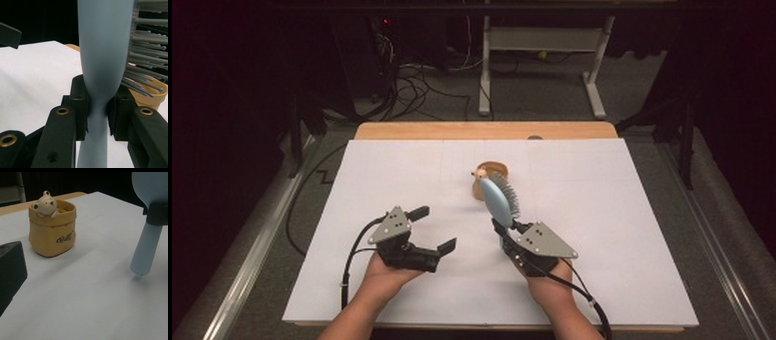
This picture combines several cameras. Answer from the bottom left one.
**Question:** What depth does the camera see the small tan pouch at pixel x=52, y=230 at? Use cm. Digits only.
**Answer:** 23.7

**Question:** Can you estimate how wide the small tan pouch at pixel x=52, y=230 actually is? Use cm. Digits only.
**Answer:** 7.1

